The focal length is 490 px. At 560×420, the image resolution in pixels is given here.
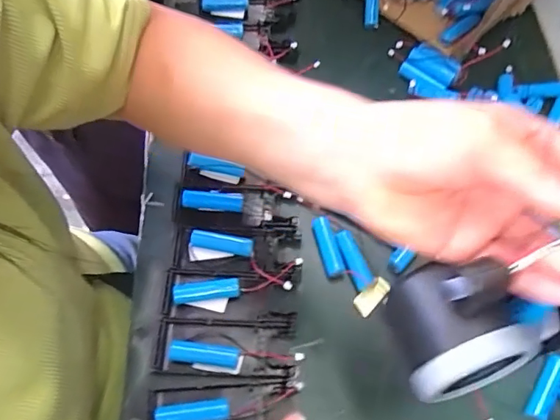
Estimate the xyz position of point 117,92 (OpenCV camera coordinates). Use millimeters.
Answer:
(-102, -74, 304)

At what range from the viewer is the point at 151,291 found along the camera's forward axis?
1.236 feet

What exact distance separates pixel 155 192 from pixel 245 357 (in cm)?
16.1

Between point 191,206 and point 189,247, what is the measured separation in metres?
0.04

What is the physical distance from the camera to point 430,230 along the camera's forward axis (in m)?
0.22

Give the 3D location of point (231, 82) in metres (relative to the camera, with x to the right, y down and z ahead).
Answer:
(-0.028, -0.075, 0.288)

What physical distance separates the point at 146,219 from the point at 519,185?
0.30m

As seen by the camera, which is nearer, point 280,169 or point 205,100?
point 280,169

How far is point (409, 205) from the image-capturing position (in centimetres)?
22.0

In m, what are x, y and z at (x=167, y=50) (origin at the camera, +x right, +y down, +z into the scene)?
(-0.074, -0.106, 0.322)

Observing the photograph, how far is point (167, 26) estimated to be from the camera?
1.058 ft

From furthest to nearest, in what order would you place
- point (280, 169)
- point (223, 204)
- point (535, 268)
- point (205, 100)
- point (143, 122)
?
point (223, 204) > point (143, 122) > point (205, 100) > point (280, 169) > point (535, 268)

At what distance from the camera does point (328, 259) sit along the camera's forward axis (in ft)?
1.31

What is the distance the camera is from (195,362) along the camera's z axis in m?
0.35

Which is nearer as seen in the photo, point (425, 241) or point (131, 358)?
point (425, 241)

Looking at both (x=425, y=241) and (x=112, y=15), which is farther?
(x=112, y=15)

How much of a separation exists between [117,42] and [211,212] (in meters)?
0.16

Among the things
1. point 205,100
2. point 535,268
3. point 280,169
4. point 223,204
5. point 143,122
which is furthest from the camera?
point 223,204

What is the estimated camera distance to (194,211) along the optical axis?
41.3 cm

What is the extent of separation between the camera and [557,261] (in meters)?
0.20

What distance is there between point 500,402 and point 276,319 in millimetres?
174

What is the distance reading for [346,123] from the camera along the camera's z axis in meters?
0.23

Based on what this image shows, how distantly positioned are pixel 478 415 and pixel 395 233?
20.5 cm
